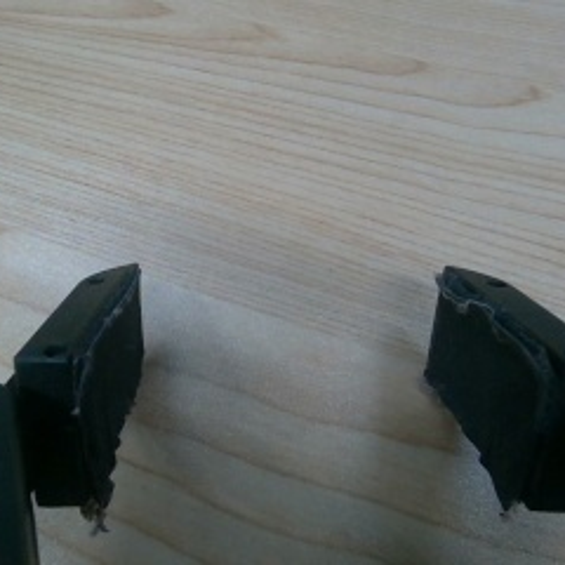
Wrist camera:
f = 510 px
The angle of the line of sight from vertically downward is 30 degrees.
